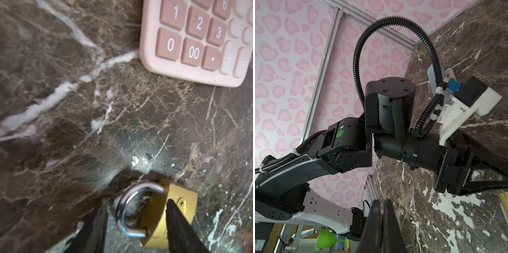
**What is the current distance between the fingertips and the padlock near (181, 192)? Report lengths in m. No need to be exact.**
0.04

